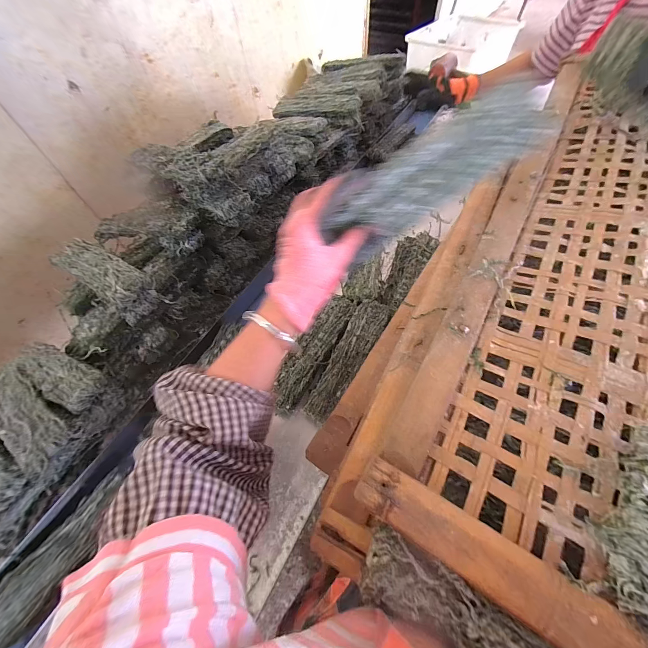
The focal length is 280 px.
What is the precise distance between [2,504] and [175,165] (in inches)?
19.74

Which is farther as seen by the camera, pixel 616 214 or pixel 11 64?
pixel 11 64

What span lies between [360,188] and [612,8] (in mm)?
766

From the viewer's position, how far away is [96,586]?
15.9cm

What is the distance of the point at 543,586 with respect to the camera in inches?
6.85

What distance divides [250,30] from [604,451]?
1.74m

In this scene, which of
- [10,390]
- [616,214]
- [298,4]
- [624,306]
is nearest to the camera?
[624,306]

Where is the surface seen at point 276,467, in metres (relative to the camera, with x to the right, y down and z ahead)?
(-0.072, 0.219, 0.433)

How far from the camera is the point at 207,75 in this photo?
112.0cm

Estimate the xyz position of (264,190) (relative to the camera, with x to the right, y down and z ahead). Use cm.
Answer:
(-11.3, -25.5, 54.2)

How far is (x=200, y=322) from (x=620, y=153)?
0.66 meters

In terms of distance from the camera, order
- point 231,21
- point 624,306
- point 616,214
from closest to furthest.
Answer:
point 624,306, point 616,214, point 231,21

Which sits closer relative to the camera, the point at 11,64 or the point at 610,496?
the point at 610,496

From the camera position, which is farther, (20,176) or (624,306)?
(20,176)

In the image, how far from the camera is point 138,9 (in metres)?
0.87

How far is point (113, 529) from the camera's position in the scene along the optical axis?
7.58 inches

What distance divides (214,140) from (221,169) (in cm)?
17.9

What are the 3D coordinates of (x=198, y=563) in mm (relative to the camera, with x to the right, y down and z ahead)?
(-78, 150, 178)

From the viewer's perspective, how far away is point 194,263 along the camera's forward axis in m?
0.51

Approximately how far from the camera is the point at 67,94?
2.686ft

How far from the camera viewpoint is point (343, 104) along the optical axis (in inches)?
26.89

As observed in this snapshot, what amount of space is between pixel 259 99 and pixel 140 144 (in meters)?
0.67

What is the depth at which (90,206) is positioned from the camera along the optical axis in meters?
0.98
